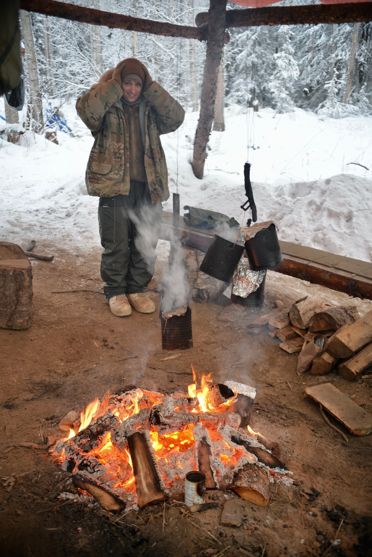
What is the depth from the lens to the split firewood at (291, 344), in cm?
403.5
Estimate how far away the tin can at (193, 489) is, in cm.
197.5
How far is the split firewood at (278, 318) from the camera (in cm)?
432.4
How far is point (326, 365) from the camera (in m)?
3.617
